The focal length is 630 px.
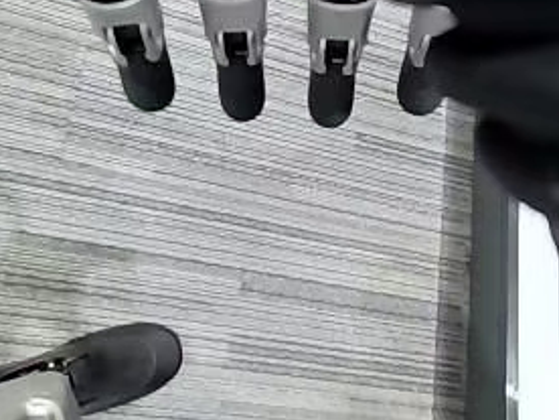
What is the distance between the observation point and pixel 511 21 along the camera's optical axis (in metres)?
0.06

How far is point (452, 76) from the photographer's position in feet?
0.24

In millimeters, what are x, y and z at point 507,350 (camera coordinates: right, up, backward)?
(213, -130, -584)

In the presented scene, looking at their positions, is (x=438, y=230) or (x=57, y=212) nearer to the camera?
(x=57, y=212)

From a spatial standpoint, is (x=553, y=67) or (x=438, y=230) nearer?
(x=553, y=67)

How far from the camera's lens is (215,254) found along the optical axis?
2.125ft

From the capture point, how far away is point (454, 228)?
2.440 feet

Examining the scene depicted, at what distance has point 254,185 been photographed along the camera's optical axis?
0.67 m

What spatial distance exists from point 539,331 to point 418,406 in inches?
7.11

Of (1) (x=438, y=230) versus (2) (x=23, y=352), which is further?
(1) (x=438, y=230)

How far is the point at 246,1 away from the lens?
5.90 inches

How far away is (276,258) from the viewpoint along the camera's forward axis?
2.191 ft

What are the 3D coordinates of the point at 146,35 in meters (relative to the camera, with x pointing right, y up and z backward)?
(-0.034, 0.046, -0.166)

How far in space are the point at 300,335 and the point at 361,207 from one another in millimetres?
155

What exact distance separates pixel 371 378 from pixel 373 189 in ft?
0.67

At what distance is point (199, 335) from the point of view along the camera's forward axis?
634 mm

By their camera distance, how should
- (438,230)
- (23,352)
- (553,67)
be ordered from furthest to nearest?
(438,230) → (23,352) → (553,67)

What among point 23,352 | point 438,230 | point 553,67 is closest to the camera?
point 553,67

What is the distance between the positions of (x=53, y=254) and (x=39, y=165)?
0.08 meters

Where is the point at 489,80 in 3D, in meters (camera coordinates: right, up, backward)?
(0.022, 0.014, -0.065)

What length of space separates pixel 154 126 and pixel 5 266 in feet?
0.61

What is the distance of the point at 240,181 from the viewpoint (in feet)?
2.19

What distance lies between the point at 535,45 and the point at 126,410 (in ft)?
1.98
